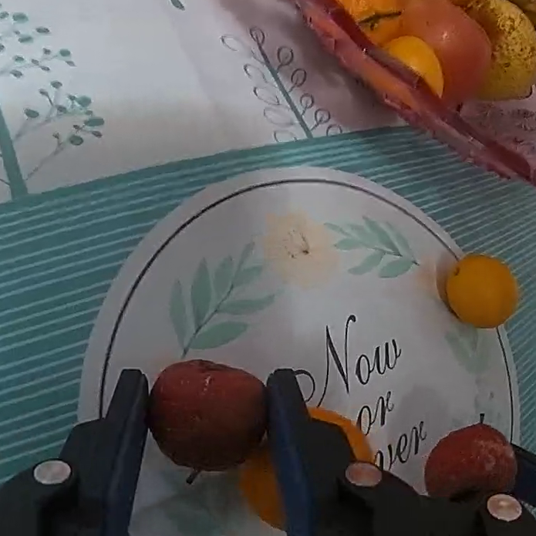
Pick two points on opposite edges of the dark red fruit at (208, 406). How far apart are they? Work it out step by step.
Actual span ≈ 2.8 cm
Endpoints: (201, 470), (214, 362)
Span in pixels = sqrt((214 - 201)^2 + (470 - 362)^2) = 109 px
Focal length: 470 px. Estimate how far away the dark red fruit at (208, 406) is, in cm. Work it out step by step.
Depth = focal length * actual span / span in pixels = 470 * 2.8 / 109 = 12.1 cm
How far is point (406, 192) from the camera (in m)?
0.21
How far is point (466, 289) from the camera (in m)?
0.18
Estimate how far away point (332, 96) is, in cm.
22.2
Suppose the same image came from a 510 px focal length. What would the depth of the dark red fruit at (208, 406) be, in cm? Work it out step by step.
Depth = focal length * actual span / span in pixels = 510 * 2.8 / 109 = 13.1 cm
